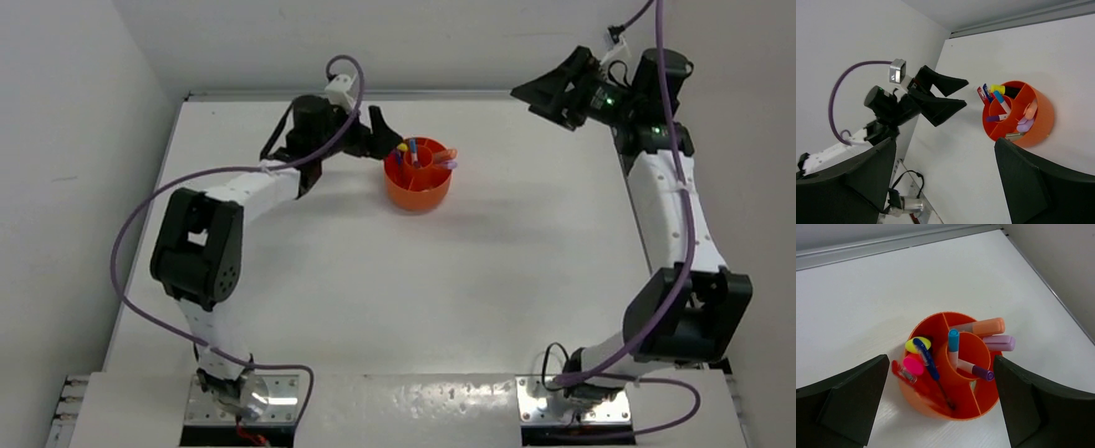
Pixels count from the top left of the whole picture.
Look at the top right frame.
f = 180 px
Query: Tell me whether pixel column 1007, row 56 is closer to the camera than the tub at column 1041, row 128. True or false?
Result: false
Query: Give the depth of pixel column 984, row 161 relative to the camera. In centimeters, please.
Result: 55.4 cm
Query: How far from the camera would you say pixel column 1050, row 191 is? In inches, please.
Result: 2.8 in
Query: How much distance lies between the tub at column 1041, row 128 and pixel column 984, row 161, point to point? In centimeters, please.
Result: 22.7 cm
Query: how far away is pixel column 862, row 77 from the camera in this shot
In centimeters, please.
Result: 87.2 cm
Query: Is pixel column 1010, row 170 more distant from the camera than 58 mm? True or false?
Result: true
